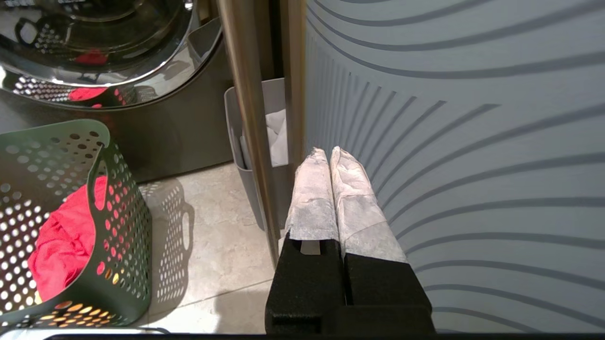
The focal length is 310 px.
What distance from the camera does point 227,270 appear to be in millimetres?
754

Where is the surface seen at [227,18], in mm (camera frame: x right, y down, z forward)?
(-55, -108, 217)

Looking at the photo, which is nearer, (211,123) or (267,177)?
(267,177)

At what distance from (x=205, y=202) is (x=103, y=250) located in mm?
362

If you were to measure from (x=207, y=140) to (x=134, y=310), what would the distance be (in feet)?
1.42

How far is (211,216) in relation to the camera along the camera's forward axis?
84.3cm

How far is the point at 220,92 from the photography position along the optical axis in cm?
73.2

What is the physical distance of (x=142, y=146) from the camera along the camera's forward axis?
78.1 centimetres

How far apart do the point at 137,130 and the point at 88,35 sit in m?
0.23

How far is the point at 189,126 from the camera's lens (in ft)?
2.55

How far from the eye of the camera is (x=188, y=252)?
782 millimetres

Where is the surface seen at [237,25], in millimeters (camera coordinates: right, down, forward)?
(-48, -104, 219)

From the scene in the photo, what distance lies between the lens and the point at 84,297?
1.544 ft

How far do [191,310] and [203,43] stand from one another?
0.58m

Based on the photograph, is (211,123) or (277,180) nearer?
(277,180)

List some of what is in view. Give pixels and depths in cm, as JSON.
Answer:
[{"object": "basket", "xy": [123, 212], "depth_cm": 61.5}]

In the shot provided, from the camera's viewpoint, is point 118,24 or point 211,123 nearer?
point 118,24

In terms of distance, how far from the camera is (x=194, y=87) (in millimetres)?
698
